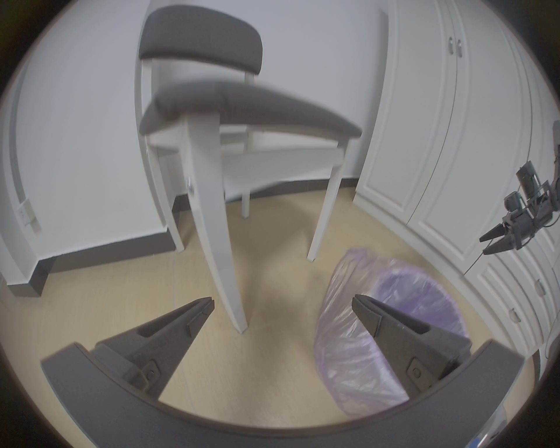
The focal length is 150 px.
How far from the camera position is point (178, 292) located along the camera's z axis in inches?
14.90

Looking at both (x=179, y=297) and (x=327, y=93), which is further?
(x=327, y=93)

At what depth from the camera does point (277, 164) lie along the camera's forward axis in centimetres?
15.9

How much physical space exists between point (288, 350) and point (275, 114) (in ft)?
1.426

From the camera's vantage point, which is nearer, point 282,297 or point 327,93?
point 282,297

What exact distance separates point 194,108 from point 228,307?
0.264m

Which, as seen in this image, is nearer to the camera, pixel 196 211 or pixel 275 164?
pixel 196 211

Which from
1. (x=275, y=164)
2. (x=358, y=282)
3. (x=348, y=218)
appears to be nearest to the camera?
(x=275, y=164)

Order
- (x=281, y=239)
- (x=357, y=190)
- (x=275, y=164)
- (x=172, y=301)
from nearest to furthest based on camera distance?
1. (x=275, y=164)
2. (x=172, y=301)
3. (x=281, y=239)
4. (x=357, y=190)

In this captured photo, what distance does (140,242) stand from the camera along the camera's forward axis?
41.1 cm

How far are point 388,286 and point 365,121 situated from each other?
1.165 m

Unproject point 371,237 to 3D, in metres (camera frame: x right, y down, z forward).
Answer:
(0.463, 0.064, 0.691)

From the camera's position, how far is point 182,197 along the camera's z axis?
661mm

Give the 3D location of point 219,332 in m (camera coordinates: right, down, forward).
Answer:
(-0.150, 0.270, 0.313)

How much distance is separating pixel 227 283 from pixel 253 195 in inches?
28.21

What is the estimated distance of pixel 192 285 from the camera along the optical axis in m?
0.405

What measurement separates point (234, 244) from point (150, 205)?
0.326 meters

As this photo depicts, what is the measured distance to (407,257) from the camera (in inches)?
23.20

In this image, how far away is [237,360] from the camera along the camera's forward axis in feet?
0.872

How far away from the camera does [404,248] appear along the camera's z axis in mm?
640

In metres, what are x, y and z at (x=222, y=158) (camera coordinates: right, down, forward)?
(-0.045, -0.053, 0.110)

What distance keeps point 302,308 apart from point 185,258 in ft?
1.399

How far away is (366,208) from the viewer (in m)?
0.903
